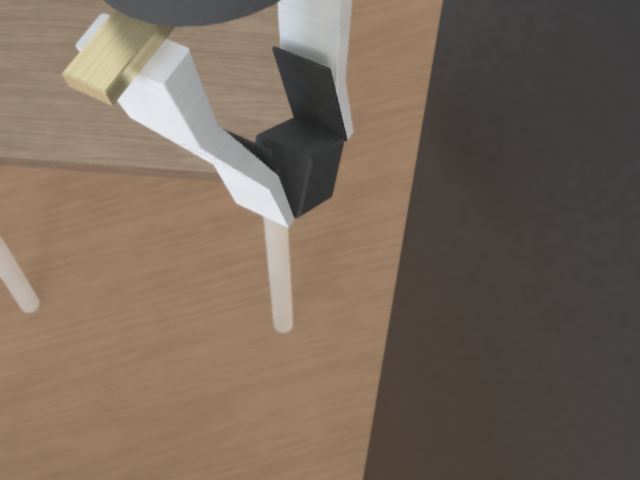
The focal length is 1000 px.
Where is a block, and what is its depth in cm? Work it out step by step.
Position in the image: (304, 161)
Edges: (288, 120), (330, 197)
Size in pixels = sqrt((330 - 288)^2 + (197 - 120)^2) = 88 px
True size: about 3.2 cm
Depth = focal length * true size / size in pixels = 1000 * 3.2 / 88 = 36.4 cm
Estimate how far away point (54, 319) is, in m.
1.483
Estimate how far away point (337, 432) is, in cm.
140.6
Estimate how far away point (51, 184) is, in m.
1.590
